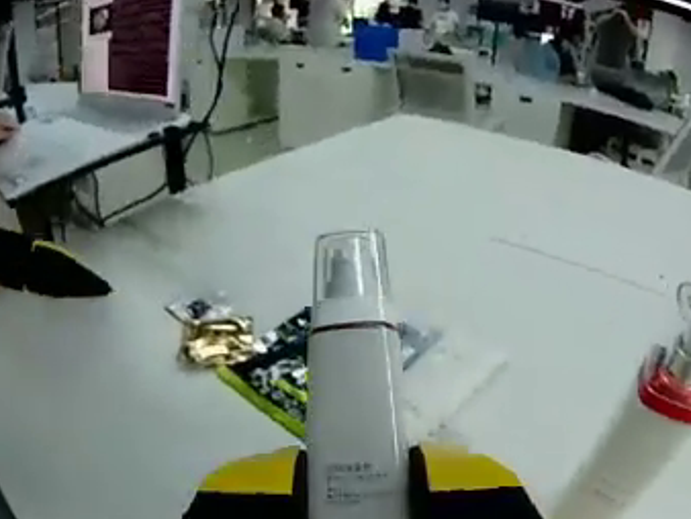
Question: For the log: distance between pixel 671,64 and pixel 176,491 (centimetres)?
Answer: 649.0 cm

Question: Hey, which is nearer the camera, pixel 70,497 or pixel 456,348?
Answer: Pixel 70,497

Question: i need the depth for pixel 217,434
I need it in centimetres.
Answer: 27.9 cm

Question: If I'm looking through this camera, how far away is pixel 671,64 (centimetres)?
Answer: 410.4 cm

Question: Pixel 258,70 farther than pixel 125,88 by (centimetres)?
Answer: 317.1 cm

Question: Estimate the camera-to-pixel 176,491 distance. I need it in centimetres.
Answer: 23.4 cm

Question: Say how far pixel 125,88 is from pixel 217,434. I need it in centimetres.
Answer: 52.5 cm

